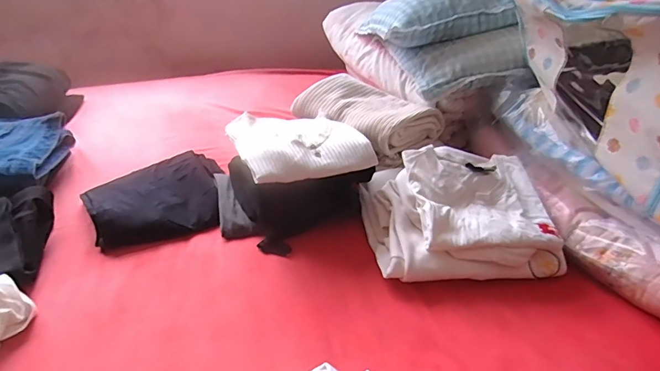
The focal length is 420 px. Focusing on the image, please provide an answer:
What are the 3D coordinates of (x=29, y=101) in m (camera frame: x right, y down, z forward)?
(-0.710, -0.199, 0.998)

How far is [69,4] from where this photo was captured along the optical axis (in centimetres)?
126.9

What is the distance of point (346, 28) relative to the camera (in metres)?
1.207

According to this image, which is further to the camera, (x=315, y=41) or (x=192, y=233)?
(x=315, y=41)

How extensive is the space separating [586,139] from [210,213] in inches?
26.66

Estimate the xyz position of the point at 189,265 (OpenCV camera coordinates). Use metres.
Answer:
(-0.233, 0.133, 0.703)

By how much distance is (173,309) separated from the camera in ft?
2.053

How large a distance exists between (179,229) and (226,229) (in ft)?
0.283

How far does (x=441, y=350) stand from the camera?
0.599 m

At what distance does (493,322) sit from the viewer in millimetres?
642

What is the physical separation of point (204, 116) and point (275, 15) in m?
0.624

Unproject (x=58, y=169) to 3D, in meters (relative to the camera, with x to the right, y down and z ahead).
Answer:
(-0.572, -0.034, 0.892)

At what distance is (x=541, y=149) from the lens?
0.805m

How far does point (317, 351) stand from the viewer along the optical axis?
0.594 metres

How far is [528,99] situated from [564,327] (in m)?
0.444

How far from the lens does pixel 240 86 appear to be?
124.1cm

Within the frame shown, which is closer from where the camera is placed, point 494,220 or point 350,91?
point 494,220

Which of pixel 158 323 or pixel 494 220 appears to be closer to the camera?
pixel 158 323

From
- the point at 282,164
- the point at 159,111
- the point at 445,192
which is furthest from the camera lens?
the point at 159,111

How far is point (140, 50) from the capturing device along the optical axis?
1409 mm

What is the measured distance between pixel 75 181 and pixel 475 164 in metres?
0.795

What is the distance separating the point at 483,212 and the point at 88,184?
0.759 m

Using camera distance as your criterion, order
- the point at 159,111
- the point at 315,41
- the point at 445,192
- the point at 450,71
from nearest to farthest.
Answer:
the point at 445,192 → the point at 450,71 → the point at 159,111 → the point at 315,41
